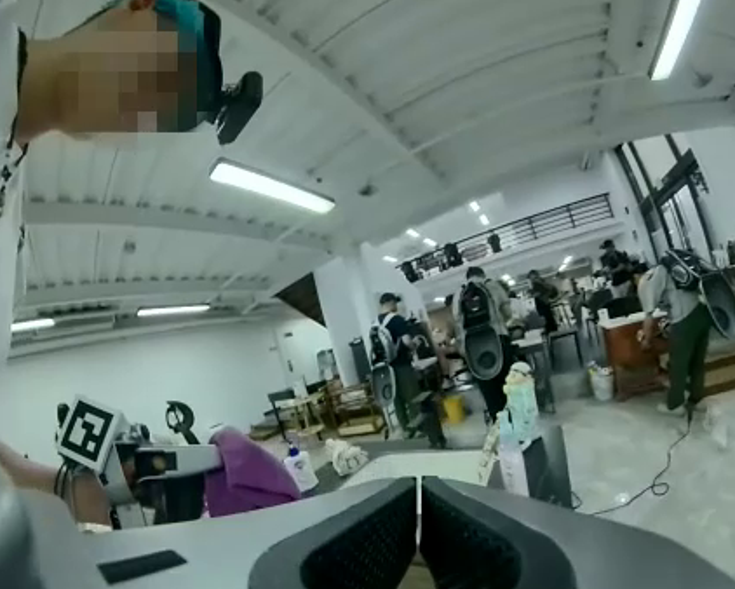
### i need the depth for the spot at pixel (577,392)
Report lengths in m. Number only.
2.084

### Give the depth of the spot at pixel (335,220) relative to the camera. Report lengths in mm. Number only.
3552

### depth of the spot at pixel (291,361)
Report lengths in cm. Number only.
531.4

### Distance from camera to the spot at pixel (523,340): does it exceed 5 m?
Nope.

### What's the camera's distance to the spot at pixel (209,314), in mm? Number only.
4871

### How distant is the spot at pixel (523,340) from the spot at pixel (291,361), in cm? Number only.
443.4

